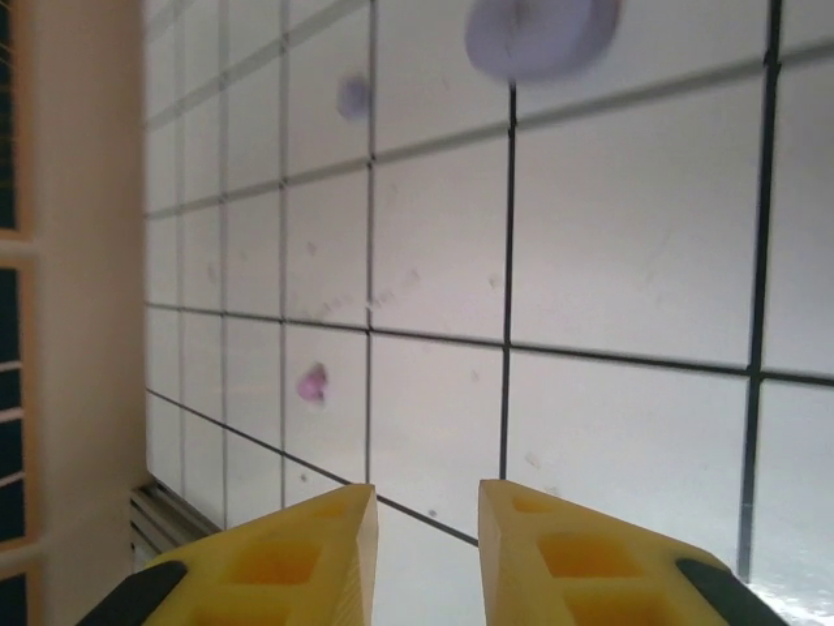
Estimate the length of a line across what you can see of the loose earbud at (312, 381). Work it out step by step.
Actual size: about 2.7 cm
Opposite edges: (308, 402), (316, 362)
Apparent size = sqrt((316 - 308)^2 + (402 - 362)^2) = 41 px
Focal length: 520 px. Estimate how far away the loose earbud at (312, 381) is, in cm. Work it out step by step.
Distance from the camera = focal length * actual size / apparent size = 520 * 2.7 / 41 = 34.2 cm
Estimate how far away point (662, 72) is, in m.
0.19
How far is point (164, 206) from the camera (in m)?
0.55
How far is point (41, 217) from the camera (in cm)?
58.4
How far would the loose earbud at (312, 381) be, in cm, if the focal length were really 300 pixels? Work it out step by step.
Distance from the camera = focal length * actual size / apparent size = 300 * 2.7 / 41 = 19.8 cm
